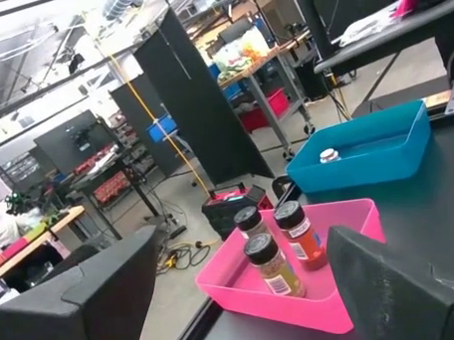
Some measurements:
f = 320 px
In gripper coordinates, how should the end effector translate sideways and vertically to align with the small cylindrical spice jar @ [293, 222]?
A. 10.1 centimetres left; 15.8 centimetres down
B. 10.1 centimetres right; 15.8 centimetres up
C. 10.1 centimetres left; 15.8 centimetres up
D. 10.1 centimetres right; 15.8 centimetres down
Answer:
D
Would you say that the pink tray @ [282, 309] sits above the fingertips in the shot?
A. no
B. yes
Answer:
A
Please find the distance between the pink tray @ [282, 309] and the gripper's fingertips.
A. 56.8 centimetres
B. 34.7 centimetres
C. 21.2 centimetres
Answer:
B
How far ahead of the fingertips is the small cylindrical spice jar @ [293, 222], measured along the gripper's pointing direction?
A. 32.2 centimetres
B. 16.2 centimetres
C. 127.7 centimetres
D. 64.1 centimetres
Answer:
A
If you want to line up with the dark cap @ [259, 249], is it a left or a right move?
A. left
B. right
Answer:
B
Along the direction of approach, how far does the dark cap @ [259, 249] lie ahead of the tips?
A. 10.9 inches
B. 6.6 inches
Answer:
A
